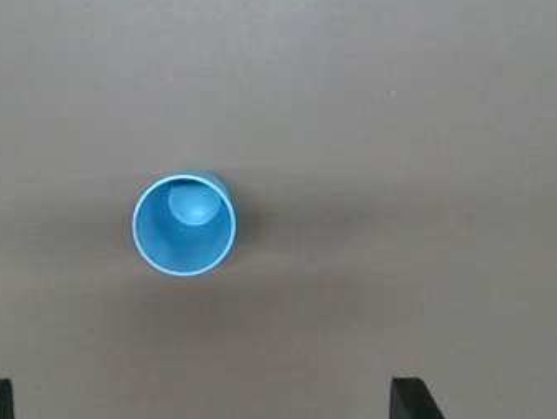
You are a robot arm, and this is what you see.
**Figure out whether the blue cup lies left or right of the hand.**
left

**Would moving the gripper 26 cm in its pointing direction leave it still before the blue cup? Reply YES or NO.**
YES

